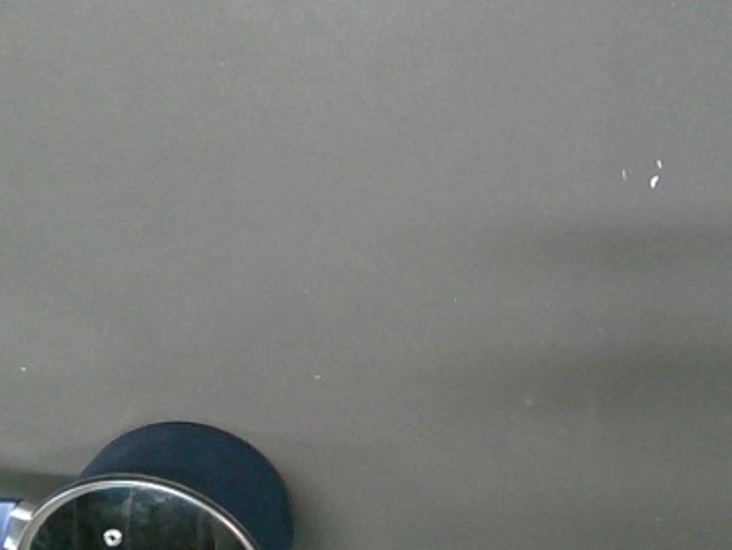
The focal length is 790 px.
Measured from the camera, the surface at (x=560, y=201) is 0.49 m away.
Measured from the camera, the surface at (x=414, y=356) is 0.53 m away.
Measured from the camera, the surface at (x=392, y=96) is 0.48 m away.
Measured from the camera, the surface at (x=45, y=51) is 0.51 m away.
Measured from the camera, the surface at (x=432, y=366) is 0.53 m away.
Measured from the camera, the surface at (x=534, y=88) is 0.47 m away.
